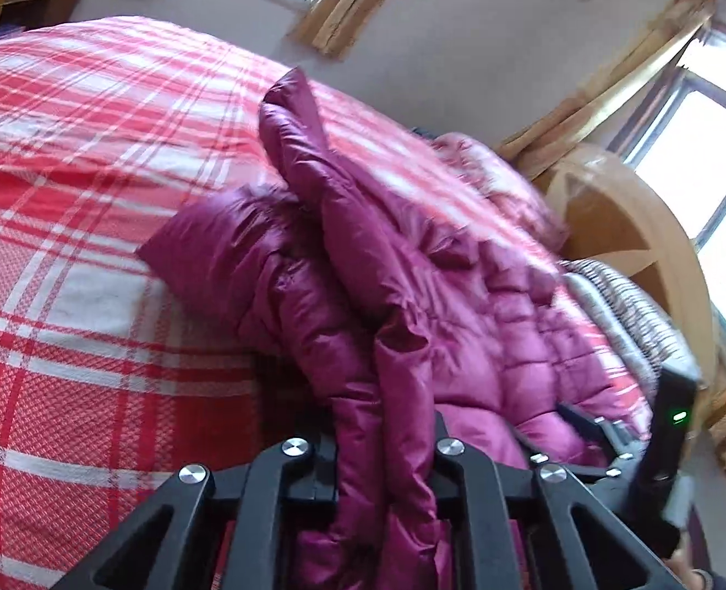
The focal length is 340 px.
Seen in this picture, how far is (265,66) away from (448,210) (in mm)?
713

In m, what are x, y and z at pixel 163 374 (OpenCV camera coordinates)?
(-0.087, 0.035, 0.127)

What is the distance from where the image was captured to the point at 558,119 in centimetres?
127.8

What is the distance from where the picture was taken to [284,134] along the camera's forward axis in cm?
13.0

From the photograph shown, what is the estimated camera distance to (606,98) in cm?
106.1

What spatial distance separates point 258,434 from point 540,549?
12.0 centimetres

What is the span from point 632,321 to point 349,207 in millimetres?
993

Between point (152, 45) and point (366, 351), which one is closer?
point (366, 351)

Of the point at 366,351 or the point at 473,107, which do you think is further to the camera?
the point at 473,107

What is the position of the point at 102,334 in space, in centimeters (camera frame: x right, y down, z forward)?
(-11.6, 1.8, 11.8)

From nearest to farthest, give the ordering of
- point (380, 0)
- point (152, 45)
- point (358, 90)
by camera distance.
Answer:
point (152, 45), point (380, 0), point (358, 90)

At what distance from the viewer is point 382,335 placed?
4.15 inches

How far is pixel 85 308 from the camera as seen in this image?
0.12m

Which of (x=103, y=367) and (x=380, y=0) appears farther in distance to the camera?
(x=380, y=0)

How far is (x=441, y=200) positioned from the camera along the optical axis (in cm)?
64.2

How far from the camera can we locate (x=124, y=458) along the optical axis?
0.09 m

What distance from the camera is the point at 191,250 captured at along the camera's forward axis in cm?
13.5

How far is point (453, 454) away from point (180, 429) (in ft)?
0.34

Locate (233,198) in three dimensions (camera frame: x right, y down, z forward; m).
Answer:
(-0.058, -0.044, 0.141)

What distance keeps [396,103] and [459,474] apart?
93.51 inches

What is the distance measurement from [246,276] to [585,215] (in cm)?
150.2

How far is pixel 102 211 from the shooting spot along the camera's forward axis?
0.520ft

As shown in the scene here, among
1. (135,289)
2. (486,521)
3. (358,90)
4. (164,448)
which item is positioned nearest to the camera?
(486,521)
